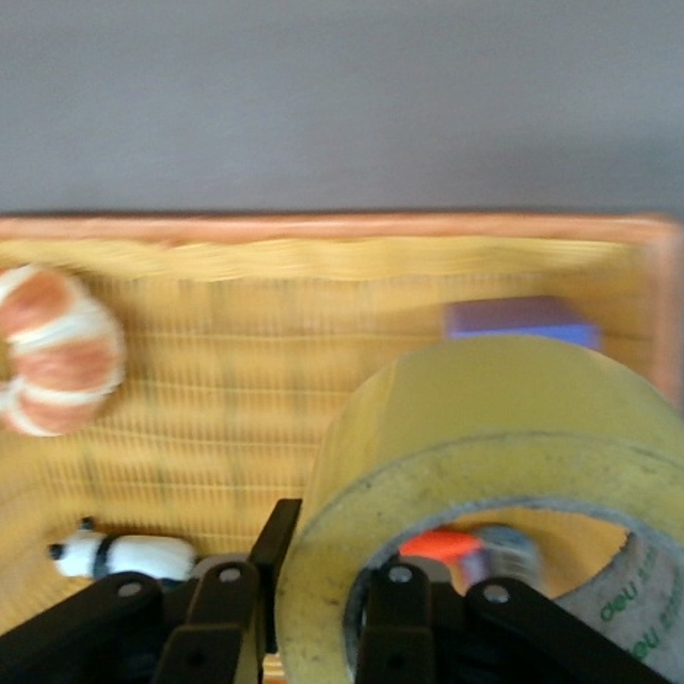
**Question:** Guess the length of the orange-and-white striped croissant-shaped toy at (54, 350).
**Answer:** 9.2 centimeters

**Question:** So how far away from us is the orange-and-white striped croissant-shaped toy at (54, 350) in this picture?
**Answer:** 29.0 centimeters

